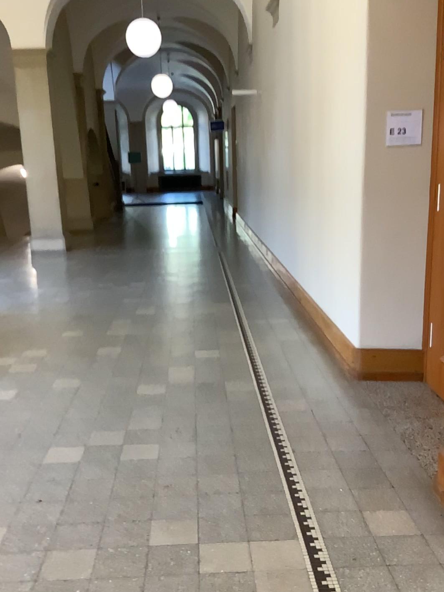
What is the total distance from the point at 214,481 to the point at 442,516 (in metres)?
1.04

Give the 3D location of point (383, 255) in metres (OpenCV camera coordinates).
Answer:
(1.05, -0.26, 4.40)

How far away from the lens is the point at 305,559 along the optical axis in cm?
252

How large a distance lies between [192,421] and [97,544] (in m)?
1.30

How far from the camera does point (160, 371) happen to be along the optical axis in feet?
15.7

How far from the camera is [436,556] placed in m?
2.52

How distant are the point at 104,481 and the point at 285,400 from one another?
1.41 meters

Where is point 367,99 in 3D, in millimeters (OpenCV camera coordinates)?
(903, -1219, 4230)

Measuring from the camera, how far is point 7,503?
3.00 m

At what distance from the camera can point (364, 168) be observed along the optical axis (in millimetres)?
4287

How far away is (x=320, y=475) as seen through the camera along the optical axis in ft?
10.5

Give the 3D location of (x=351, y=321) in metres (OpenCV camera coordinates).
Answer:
(0.89, 0.18, 4.60)

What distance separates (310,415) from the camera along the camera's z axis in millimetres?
3931

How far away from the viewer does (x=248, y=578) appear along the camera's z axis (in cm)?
242

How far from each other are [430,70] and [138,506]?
310 centimetres

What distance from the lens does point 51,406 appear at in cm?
419
